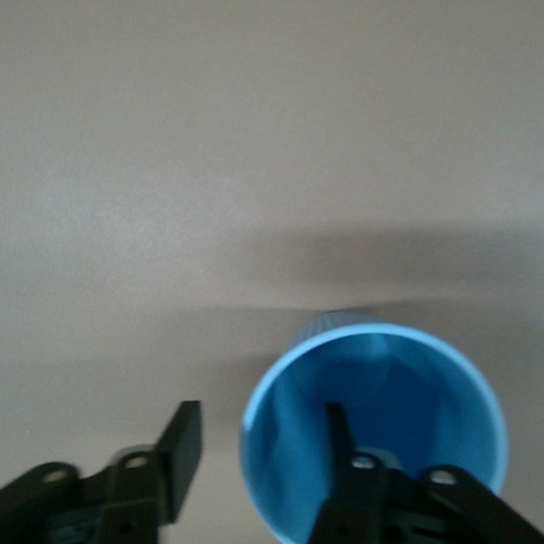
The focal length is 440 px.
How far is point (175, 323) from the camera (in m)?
0.23
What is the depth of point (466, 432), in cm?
15.7
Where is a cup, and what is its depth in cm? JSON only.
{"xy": [422, 407], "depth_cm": 19.5}
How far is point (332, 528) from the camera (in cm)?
8.5
